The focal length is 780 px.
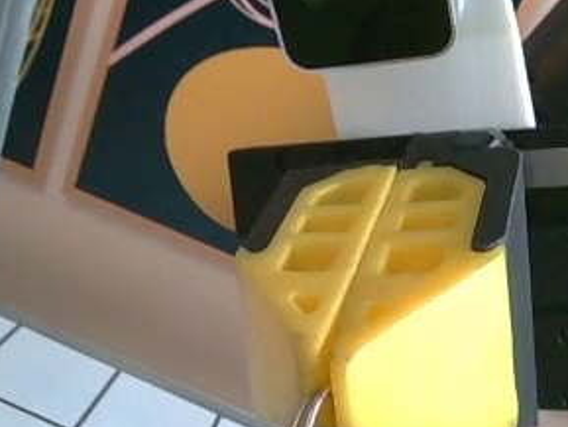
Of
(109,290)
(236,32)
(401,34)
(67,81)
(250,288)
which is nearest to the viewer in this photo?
(250,288)

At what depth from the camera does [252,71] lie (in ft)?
2.242

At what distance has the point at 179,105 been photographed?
0.708 m

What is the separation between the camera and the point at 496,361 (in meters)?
0.128

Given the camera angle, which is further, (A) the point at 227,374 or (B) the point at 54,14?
(A) the point at 227,374

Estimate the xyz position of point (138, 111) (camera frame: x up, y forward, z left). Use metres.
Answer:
(0.093, 0.717, 0.132)

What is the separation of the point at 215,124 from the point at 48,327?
0.245m

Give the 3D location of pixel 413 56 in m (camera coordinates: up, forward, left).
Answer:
(0.037, 0.182, -0.031)

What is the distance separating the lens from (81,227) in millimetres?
771

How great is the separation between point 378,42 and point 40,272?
678 millimetres

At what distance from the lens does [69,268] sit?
78.9 centimetres

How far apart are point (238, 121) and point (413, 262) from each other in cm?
57.6

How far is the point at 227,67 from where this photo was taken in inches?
27.05

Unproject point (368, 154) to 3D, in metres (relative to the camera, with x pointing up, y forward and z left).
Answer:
(0.014, 0.189, -0.021)

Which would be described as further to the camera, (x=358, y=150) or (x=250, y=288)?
(x=358, y=150)

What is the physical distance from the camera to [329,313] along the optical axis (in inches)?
4.90

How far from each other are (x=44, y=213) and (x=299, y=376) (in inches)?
27.29

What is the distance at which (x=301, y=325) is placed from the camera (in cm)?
12.4

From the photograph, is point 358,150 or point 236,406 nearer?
point 358,150

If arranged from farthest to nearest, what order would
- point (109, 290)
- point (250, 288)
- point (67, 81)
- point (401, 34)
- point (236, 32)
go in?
point (109, 290)
point (67, 81)
point (236, 32)
point (401, 34)
point (250, 288)

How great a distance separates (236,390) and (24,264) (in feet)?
0.820

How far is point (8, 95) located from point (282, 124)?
0.255m

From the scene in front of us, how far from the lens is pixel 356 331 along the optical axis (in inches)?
4.71
